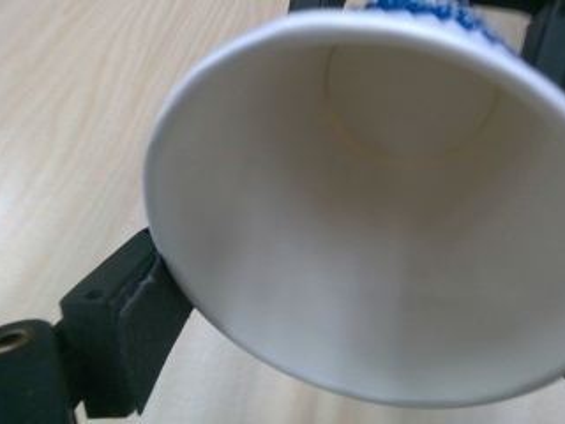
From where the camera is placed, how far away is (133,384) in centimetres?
7.1

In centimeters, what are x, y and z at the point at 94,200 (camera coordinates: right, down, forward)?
(-11.8, -0.7, 25.0)

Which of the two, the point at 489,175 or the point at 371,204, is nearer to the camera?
the point at 489,175

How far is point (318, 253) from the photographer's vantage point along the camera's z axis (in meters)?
0.099

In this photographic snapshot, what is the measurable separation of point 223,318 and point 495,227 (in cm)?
6.2

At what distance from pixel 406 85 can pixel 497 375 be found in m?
0.065

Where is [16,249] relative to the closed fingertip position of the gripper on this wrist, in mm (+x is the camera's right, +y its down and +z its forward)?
(-172, 15, 121)

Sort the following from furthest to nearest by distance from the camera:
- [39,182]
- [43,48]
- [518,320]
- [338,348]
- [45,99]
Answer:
[43,48]
[45,99]
[39,182]
[338,348]
[518,320]

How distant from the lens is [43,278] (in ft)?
0.733

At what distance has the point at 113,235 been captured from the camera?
0.237 meters

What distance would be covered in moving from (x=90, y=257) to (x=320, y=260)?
7.03 inches

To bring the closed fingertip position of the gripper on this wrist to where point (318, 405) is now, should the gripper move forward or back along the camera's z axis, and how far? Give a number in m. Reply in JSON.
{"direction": "forward", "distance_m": 0.072}

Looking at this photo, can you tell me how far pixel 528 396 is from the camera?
182 mm

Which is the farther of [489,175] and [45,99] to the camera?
[45,99]

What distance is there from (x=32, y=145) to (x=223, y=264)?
0.250m

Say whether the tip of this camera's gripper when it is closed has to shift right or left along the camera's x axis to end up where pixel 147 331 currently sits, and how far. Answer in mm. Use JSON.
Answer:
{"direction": "left", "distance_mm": 44}

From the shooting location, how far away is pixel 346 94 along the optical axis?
96 mm

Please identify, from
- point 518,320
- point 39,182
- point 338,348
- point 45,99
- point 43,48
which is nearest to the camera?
point 518,320

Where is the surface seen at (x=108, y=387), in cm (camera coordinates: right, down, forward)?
(-3.1, 3.1, 7.0)

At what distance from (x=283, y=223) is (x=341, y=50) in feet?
0.145

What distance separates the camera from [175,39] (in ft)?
1.111

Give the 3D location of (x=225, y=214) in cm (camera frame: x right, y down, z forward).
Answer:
(-1.3, 0.1, 8.9)

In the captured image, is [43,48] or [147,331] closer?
[147,331]

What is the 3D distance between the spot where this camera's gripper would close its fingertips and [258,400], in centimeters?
11.6

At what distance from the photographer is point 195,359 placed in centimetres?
19.8

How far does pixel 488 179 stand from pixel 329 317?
4.8 cm

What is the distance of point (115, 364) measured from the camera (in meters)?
0.069
